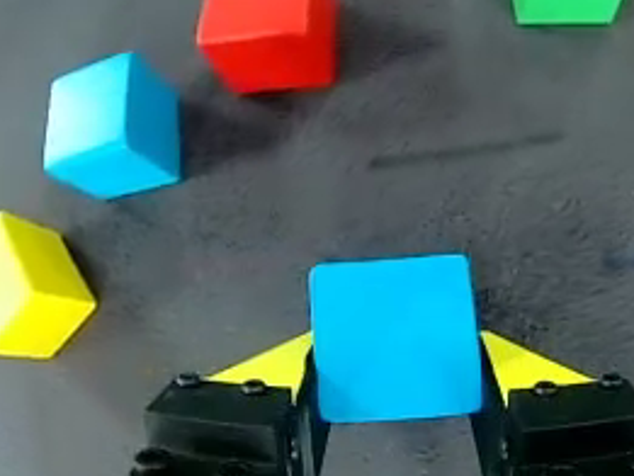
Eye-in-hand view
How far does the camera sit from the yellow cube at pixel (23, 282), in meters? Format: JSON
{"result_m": 0.123}
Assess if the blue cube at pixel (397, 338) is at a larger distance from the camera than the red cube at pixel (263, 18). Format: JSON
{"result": false}
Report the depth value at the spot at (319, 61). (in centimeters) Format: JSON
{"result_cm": 13.2}
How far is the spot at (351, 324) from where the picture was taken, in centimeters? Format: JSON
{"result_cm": 9.3}
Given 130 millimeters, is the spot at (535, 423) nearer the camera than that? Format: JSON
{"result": true}
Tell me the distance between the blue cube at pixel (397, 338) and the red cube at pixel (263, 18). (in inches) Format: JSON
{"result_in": 3.3}
